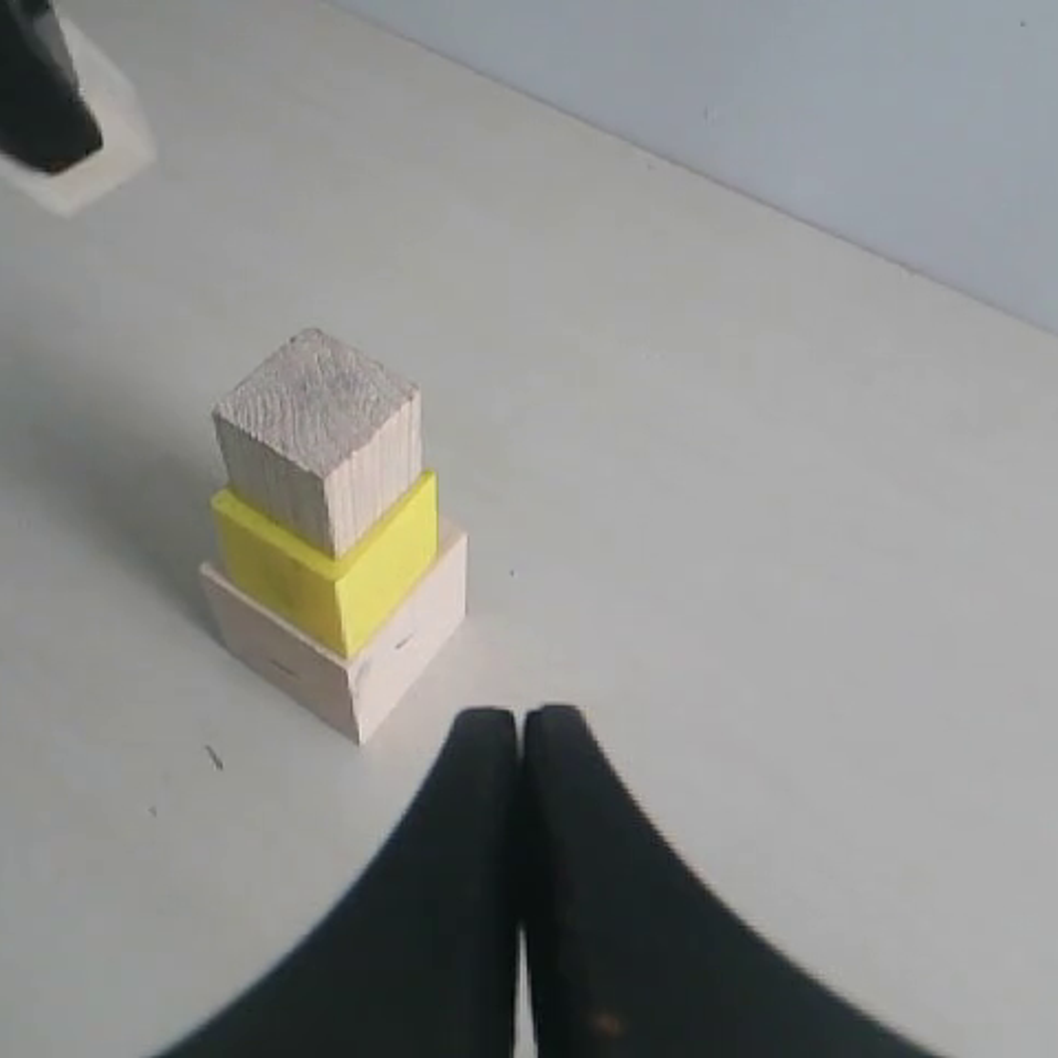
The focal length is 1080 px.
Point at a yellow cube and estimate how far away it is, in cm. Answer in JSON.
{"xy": [336, 600], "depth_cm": 38.7}
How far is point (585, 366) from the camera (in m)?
0.629
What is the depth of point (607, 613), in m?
0.535
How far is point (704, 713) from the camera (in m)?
0.507
